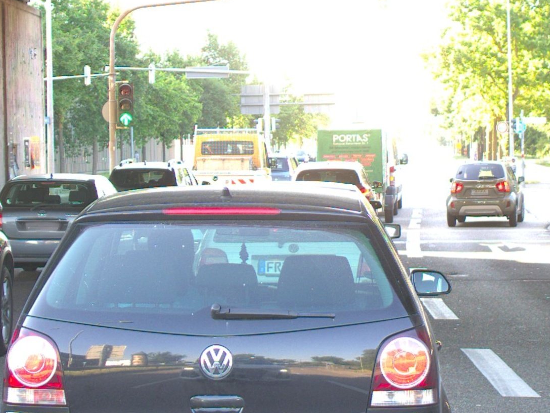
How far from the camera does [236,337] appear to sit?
5.60 meters

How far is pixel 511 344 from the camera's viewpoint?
1526 centimetres

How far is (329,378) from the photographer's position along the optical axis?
5678 mm

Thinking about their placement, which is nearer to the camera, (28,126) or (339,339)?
(339,339)

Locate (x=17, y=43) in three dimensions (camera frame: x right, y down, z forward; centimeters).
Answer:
(-505, -317, 3388)

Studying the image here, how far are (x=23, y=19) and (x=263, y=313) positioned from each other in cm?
2920

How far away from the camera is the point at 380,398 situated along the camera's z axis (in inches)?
225

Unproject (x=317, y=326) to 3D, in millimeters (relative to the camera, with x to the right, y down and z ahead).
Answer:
(137, 380, 5545)

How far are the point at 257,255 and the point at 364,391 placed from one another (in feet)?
1.93

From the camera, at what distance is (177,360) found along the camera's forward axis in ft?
18.3

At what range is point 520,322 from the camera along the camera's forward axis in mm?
17403

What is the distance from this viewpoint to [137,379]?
5628 millimetres

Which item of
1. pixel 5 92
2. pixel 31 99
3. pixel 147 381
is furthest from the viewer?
pixel 31 99

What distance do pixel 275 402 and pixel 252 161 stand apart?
40034 millimetres

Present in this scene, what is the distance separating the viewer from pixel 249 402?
556cm

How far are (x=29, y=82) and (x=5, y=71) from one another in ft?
6.71

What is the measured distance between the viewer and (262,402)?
5.56m

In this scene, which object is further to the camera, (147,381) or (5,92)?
(5,92)

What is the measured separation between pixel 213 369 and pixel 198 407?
6.7 inches

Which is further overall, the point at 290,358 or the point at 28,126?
the point at 28,126

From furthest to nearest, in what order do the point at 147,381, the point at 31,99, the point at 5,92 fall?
the point at 31,99
the point at 5,92
the point at 147,381

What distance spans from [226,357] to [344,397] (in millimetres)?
401

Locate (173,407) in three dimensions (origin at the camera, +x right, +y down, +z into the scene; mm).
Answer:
(-326, 637, 5549)
